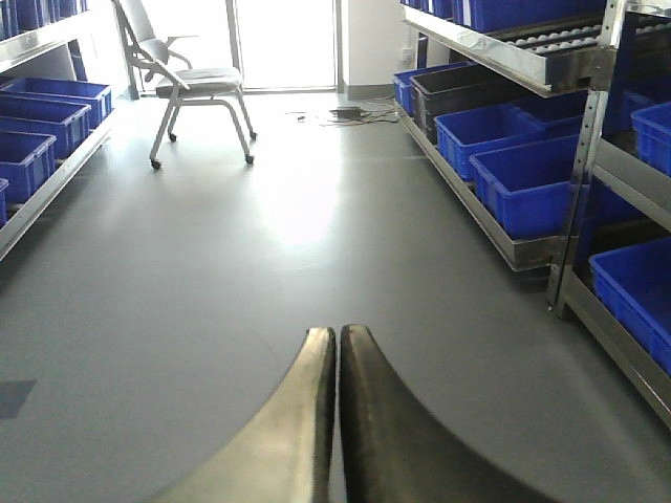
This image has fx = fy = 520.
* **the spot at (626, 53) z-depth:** 124 centimeters.
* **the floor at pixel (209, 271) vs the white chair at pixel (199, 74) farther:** The white chair.
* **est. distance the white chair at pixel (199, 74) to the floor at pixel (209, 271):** 155 centimeters.
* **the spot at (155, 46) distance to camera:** 295 centimeters.
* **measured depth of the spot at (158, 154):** 309 centimeters.
